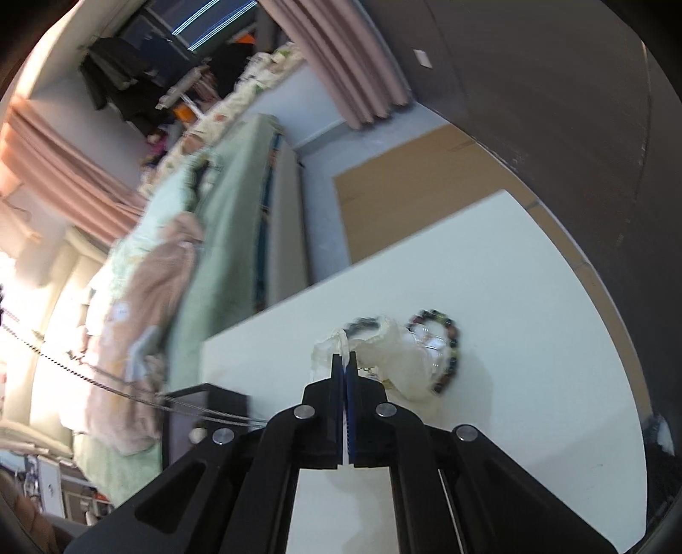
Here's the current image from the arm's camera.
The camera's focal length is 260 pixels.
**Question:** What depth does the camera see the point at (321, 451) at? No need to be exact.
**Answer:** 6 cm.

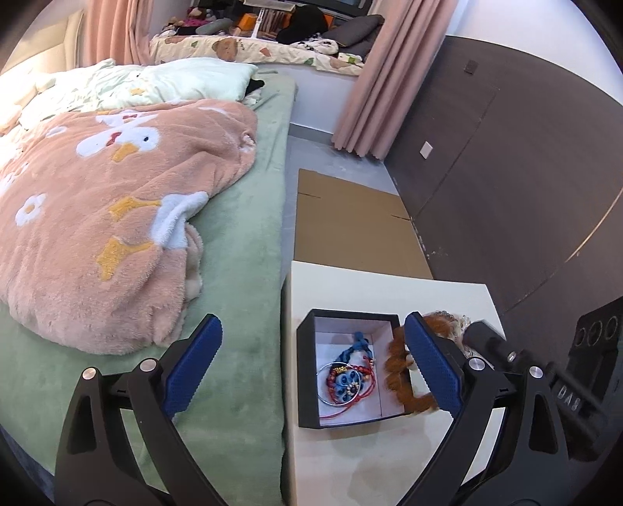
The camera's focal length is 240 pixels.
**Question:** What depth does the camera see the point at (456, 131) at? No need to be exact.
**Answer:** 98 cm.

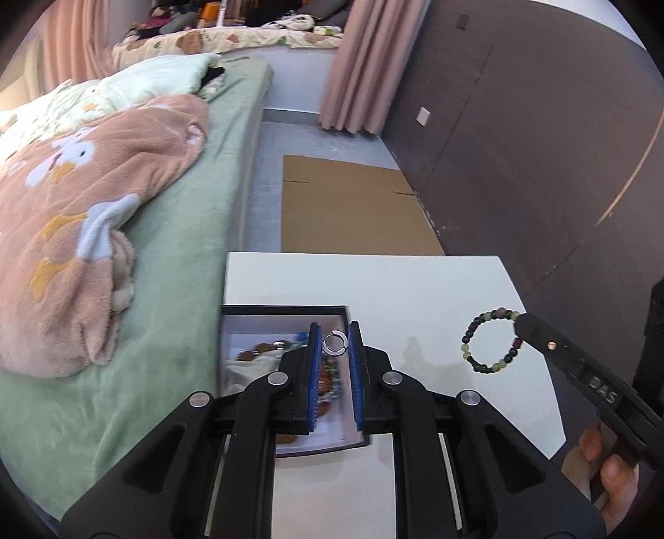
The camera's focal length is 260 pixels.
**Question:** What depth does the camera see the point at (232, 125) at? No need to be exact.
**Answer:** 49 cm.

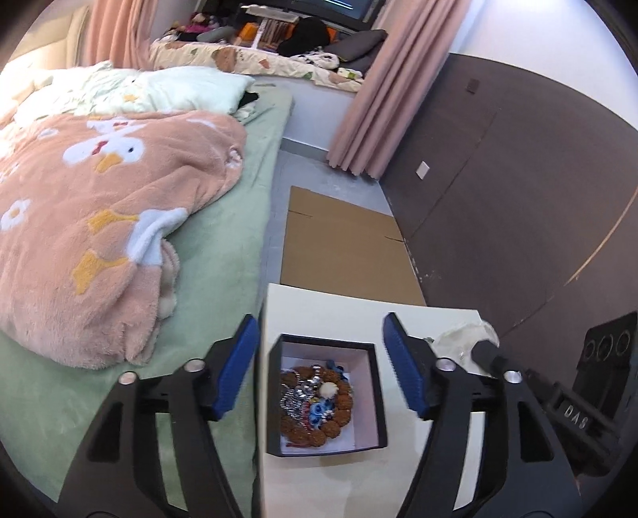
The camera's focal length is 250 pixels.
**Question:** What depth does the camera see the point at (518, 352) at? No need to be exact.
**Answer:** 56 cm.

